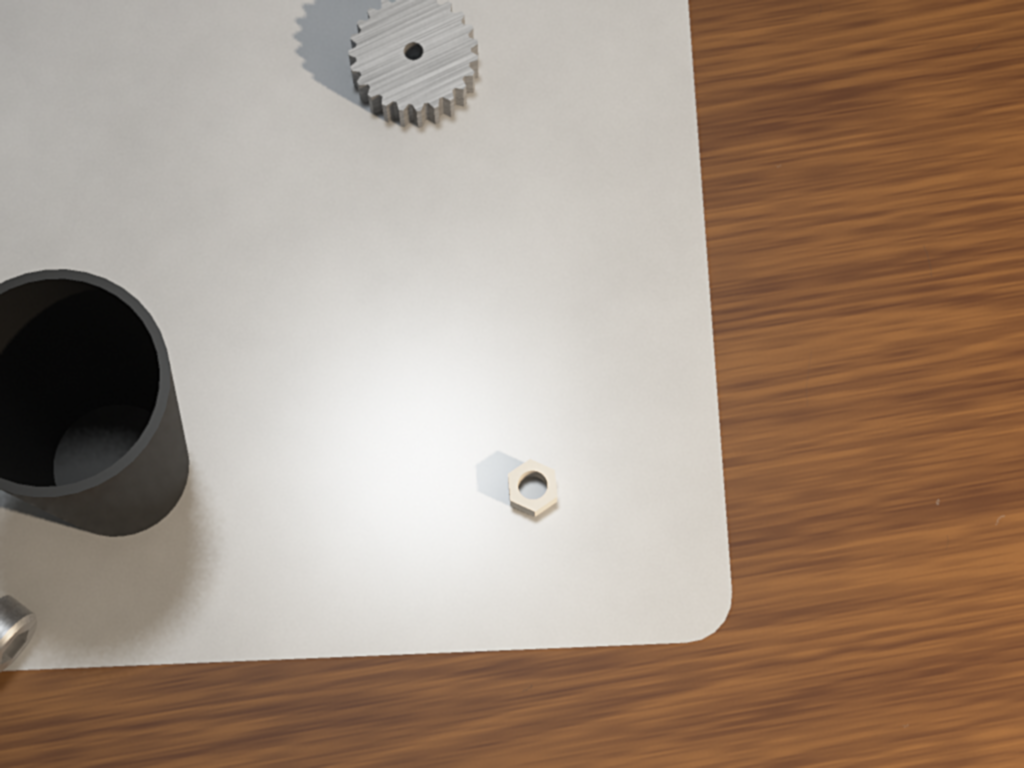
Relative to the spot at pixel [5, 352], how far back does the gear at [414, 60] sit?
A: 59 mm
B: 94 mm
B: 94 mm
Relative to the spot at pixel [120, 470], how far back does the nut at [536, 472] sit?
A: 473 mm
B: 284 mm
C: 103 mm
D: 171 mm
C: 103 mm
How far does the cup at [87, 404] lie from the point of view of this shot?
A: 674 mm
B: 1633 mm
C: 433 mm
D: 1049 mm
A: 674 mm
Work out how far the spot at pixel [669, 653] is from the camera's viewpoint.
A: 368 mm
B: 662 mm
B: 662 mm
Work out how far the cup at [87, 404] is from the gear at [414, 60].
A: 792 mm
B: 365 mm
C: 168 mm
C: 168 mm
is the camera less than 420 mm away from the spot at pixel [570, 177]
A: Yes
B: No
B: No
